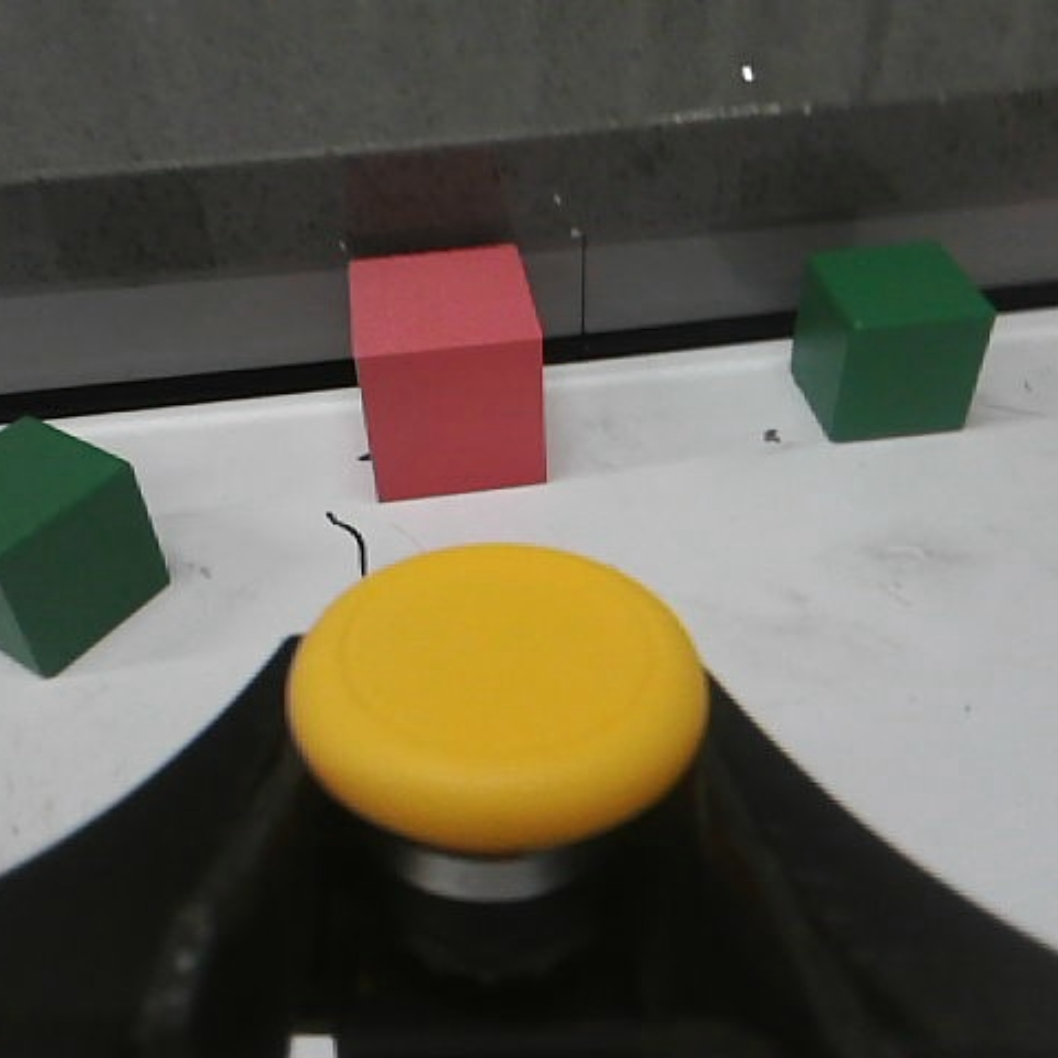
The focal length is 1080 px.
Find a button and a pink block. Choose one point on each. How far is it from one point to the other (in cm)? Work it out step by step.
Button: pixel (497, 699), depth ~ 9.2 cm
Pink block: pixel (448, 342), depth ~ 33.5 cm
Offset across the image ~ 6.3 cm
Depth offset = 33.5 - 9.2 = 24.3 cm
Distance = sqrt(offset across the image**2 + depth offset**2) = sqrt(6.3**2 + 24.3**2) = 25.1 cm
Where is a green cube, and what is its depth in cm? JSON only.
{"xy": [31, 534], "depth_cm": 29.5}
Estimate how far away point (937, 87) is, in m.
0.379
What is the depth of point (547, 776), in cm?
8.5
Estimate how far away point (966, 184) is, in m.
0.399
